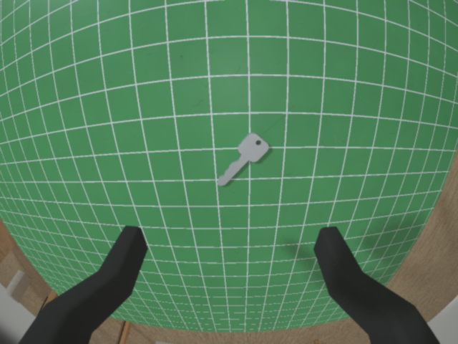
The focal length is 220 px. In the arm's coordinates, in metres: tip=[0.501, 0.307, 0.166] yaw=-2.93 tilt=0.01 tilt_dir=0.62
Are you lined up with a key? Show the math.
Key: pixel (247, 155)
Spot straight below the gripper: (231, 160)
Gap right in the image ≈ 0.011 m
Gap up in the image ≈ 0.006 m
Image right, in the arm's axes = (cos(yaw), sin(yaw)) = (cos(-2.93), sin(-2.93)) = (-0.978, -0.210)
Image up, in the arm's axes = (-sin(yaw), cos(yaw)) = (0.210, -0.978)
Move = gap right · image right + gap up · image up = 0.011 · (-0.978, -0.210) + 0.006 · (0.210, -0.978) = (-0.009, -0.008) m
Goal = tip + move = (0.501, 0.307) + (-0.009, -0.008) = (0.492, 0.299) m
Distance to move = √((-0.009)² + (-0.008)²) = 0.012 m
Lined up (within 0.02 m)? 0.012 < 0.02, so yes
